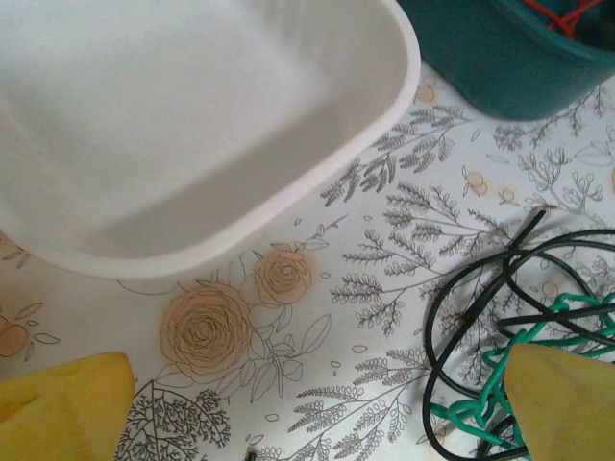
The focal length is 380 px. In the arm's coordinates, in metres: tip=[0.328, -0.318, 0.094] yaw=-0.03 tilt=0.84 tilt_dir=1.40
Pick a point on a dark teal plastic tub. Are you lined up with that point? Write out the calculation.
Dark teal plastic tub: pixel (520, 71)
Where the gripper would land, going straight down: (291, 373)
Offset right in the image ≈ 0.107 m
Offset up in the image ≈ 0.136 m
Image right, in the arm's axes = (cos(yaw), sin(yaw)) = (cos(-0.03), sin(-0.03)) = (1.000, -0.030)
Image up, in the arm's axes = (-sin(yaw), cos(yaw)) = (0.030, 1.000)
Move = offset right · image right + offset up · image up = 0.107 · (1.000, -0.030) + 0.136 · (0.030, 1.000) = (0.111, 0.133) m
Goal = tip + move = (0.328, -0.318) + (0.111, 0.133) = (0.439, -0.185) m
Distance to move = √(0.111² + 0.133²) = 0.173 m
Lined up (within 0.02 m)? 0.173 ≥ 0.02, so no
